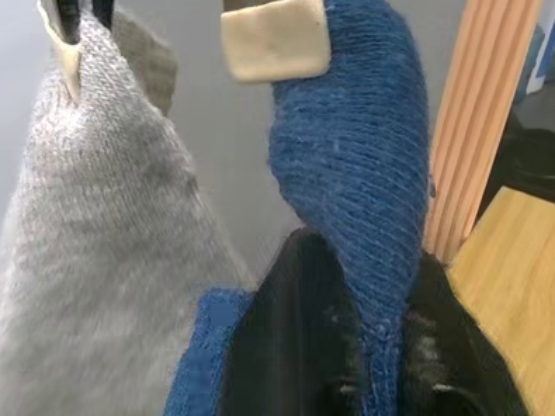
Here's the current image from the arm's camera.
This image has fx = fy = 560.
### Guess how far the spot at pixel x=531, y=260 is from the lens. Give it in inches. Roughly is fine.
17 in

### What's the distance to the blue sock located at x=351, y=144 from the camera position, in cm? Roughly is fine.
7 cm

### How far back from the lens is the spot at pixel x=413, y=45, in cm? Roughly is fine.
8 cm

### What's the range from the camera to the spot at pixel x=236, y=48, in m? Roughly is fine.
0.07 m

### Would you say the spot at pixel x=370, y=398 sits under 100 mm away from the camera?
yes

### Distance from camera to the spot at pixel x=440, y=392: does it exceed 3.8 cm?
yes

